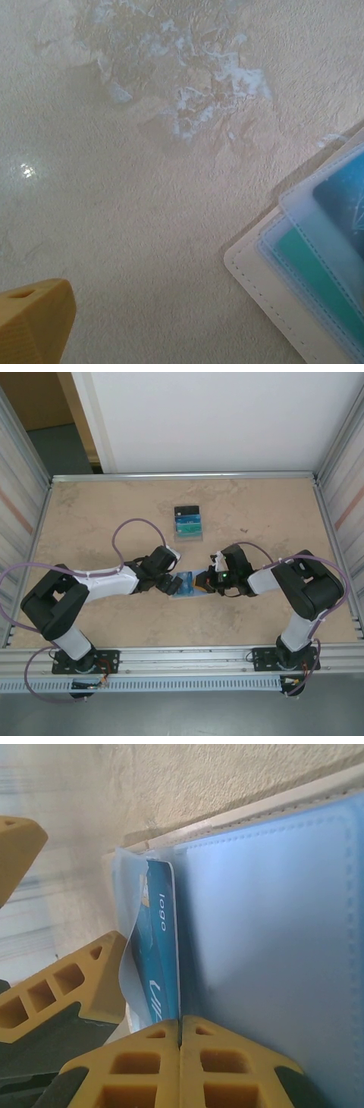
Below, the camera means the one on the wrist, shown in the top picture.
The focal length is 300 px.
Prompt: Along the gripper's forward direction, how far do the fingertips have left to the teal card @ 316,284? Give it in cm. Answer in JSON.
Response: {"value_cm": 0.6}

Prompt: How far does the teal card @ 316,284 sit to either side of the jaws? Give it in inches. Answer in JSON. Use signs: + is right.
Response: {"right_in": 1.3}

